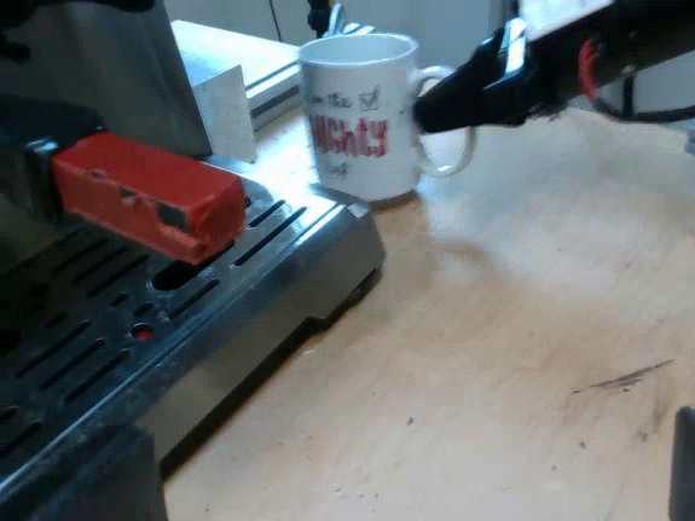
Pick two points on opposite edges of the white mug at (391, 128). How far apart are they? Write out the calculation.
Actual size ≈ 11.5 cm
Endpoints: (372, 34), (404, 192)
Size in the image = √((404 − 372)² + (192 − 34)²) = 161 px
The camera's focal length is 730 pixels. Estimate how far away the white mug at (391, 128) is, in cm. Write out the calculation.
Depth = focal length × actual size ÷ size in the image = 730 × 11.5 ÷ 161 = 52.1 cm
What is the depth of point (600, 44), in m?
0.38
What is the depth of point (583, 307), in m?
0.44
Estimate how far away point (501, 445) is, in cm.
35.6
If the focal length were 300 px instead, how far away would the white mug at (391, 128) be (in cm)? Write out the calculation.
Depth = focal length × actual size ÷ size in the image = 300 × 11.5 ÷ 161 = 21.4 cm
